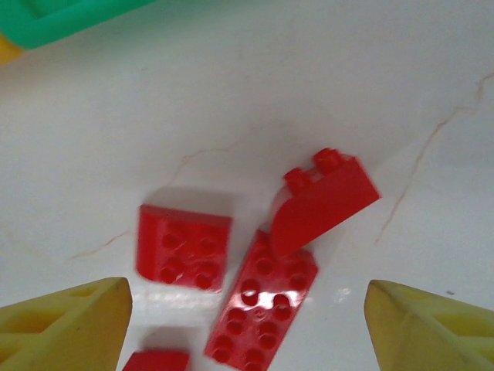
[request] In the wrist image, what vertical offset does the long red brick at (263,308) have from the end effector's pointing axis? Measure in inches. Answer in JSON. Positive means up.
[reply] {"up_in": -1.5}
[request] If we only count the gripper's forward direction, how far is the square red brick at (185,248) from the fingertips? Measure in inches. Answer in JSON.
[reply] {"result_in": 1.5}
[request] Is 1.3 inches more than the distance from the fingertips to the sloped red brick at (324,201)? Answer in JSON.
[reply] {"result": false}
